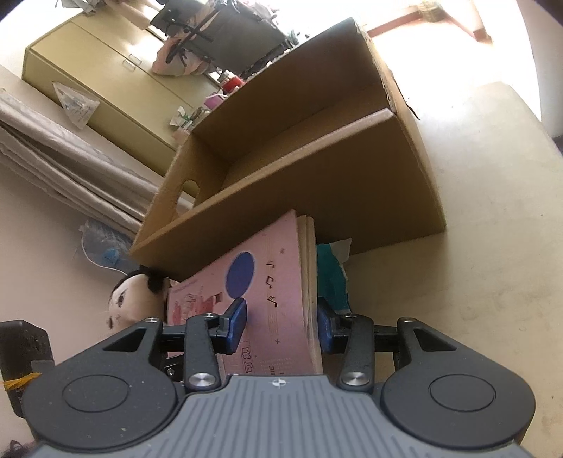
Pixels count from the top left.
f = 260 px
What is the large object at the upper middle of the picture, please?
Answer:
An open brown box
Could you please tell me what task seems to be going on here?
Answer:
The gripper seems to be handling a pink book or notebook next to an open box.
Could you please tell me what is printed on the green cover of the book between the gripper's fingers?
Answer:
The cover is actually pink rather than green, and it has a dark blue round spot on it.
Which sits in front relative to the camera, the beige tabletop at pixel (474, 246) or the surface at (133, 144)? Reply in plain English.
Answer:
Pretty sure it's the beige tabletop at pixel (474, 246).
